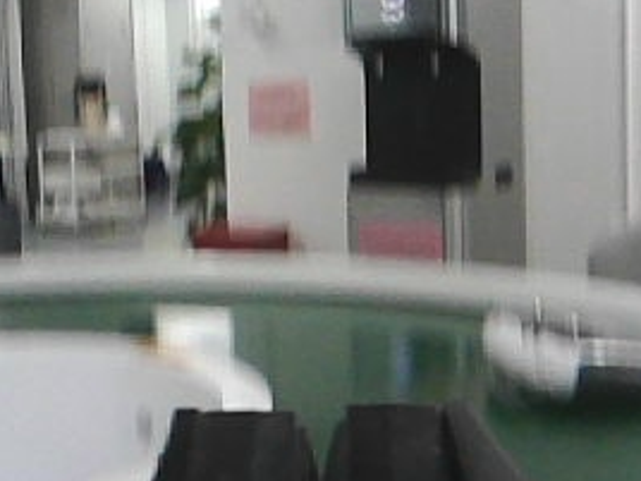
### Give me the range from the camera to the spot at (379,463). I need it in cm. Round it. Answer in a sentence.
The depth of the spot at (379,463) is 11 cm.

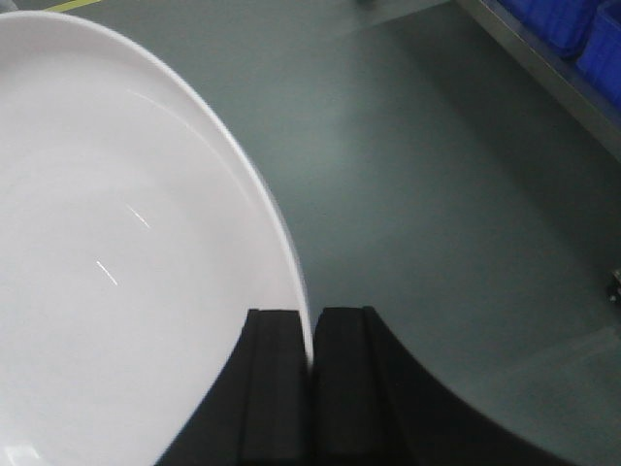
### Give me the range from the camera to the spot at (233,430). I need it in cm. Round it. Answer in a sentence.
The depth of the spot at (233,430) is 7 cm.

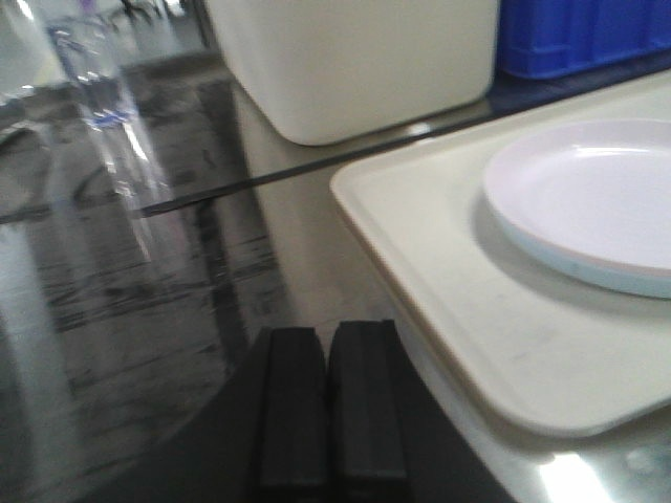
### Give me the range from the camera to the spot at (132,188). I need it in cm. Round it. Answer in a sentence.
The depth of the spot at (132,188) is 47 cm.

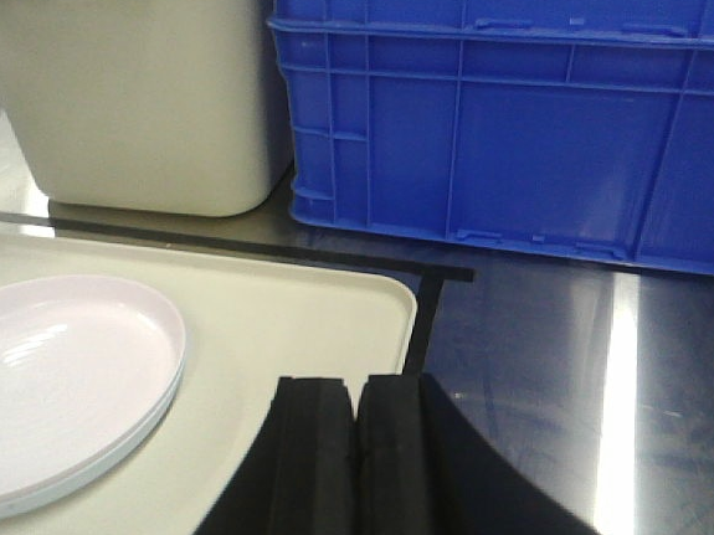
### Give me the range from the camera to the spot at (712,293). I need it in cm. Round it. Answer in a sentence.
The depth of the spot at (712,293) is 44 cm.

